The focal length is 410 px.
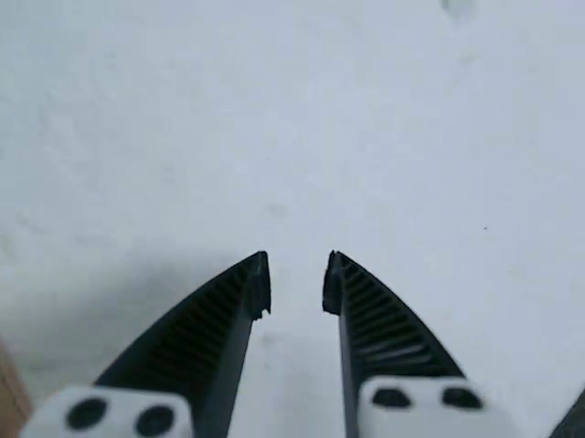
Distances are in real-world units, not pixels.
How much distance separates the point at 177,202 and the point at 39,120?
59 millimetres

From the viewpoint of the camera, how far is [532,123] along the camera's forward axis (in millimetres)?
210

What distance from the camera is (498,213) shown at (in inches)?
7.79

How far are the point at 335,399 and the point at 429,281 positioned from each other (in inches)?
2.56

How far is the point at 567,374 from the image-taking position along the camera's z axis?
19.6 centimetres

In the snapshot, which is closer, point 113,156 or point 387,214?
point 113,156

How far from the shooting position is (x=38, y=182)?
0.154 meters

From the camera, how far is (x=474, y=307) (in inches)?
7.45

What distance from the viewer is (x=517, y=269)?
19.6cm

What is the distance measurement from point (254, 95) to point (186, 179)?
4.7 centimetres

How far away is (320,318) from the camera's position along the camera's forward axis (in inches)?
6.81

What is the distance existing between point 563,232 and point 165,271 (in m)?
0.188

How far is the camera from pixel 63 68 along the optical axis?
0.160 metres

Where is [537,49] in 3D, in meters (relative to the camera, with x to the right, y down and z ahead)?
(0.122, -0.089, 0.217)

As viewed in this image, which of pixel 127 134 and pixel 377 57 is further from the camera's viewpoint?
pixel 377 57

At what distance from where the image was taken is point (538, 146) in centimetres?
20.9

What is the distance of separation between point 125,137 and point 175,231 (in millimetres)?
42

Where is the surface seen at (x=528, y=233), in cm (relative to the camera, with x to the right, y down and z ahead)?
(10.9, 0.7, 20.0)

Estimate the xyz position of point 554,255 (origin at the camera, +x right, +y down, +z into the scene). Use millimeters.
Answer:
(122, 17, 202)

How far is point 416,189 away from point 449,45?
0.075 metres

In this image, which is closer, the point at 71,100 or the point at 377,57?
the point at 71,100
